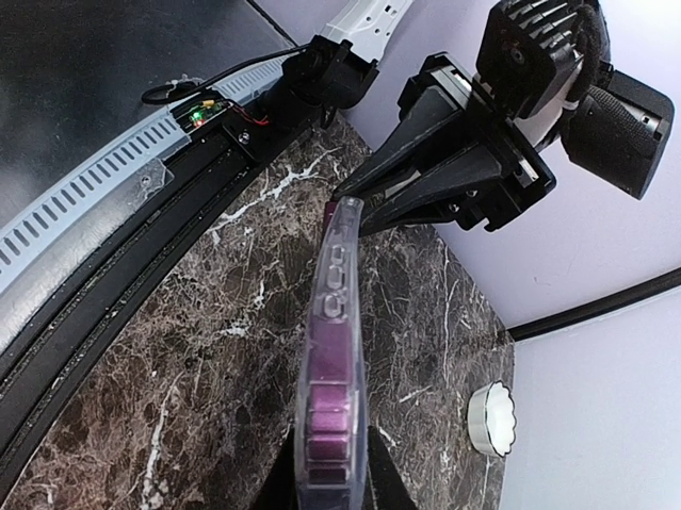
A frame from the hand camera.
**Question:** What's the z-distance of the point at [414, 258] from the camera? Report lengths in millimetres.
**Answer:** About 602 millimetres.

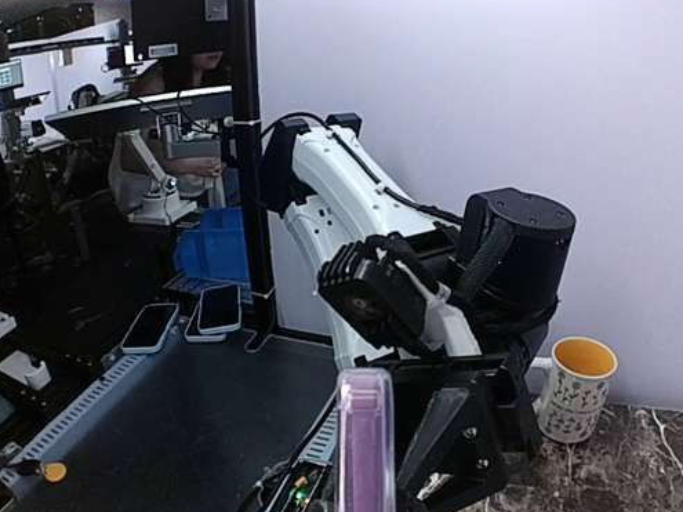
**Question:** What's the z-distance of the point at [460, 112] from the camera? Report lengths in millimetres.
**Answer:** About 570 millimetres.

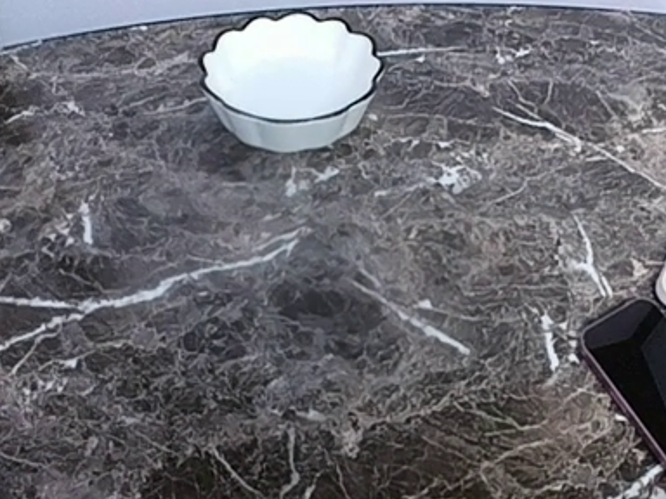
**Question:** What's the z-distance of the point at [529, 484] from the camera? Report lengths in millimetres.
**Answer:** About 297 millimetres.

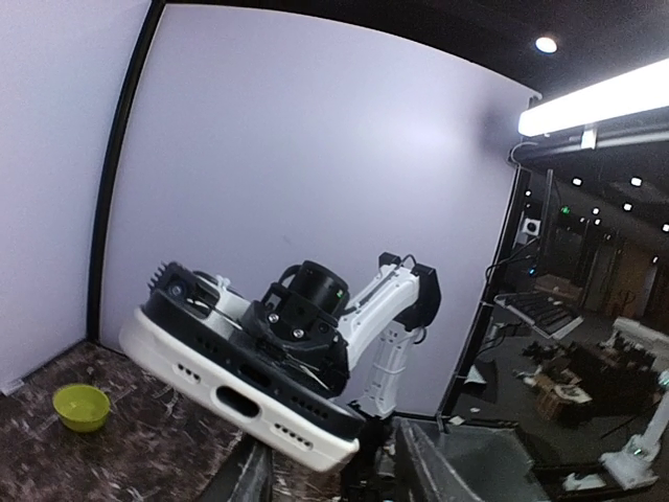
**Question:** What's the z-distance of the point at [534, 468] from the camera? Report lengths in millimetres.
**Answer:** About 683 millimetres.

